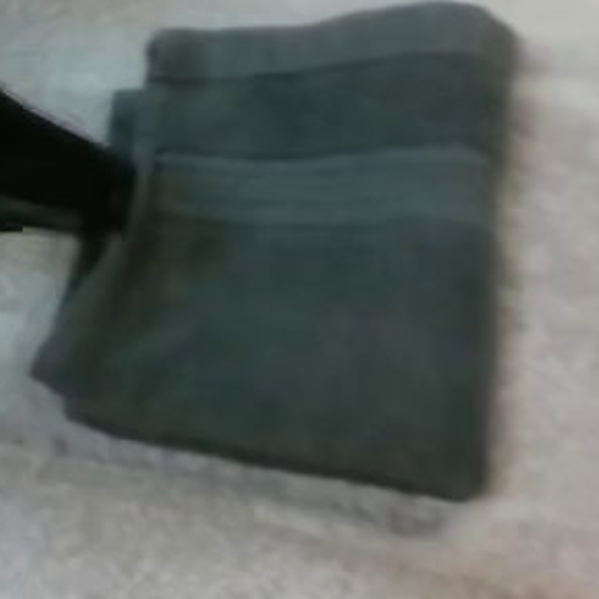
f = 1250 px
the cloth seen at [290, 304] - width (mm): 129
